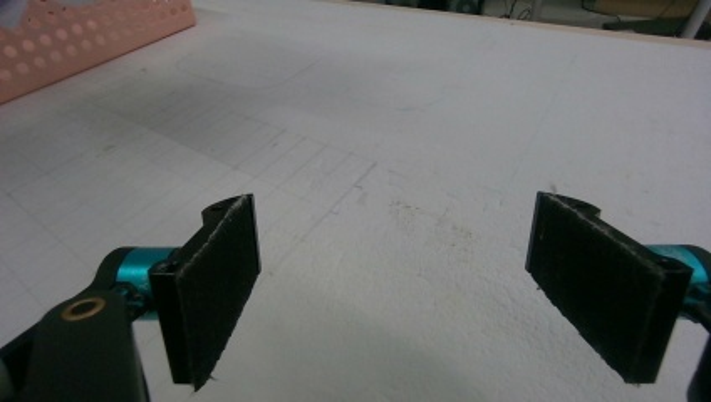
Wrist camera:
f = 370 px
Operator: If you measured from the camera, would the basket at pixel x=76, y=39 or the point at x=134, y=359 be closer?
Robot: point at x=134, y=359
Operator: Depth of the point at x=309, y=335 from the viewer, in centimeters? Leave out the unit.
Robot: 14.9
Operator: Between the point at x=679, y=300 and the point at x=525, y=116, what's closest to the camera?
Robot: point at x=679, y=300
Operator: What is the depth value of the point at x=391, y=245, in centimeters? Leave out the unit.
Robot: 17.8
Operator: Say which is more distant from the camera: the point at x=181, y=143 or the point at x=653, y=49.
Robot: point at x=653, y=49
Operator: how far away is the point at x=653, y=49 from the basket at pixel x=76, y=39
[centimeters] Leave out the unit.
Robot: 53.6
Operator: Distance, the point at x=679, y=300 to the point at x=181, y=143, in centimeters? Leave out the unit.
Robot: 27.7
